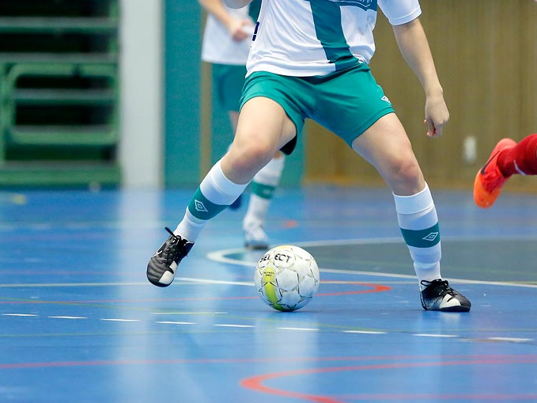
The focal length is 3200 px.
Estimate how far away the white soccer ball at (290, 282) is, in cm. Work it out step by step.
Endpoints: (287, 245), (287, 311)
True span ~ 26.7 cm
Span in pixels = 311 - 245 = 66 px
Distance = focal length * true span / span in pixels = 3200 * 26.7 / 66 = 1294.5 cm
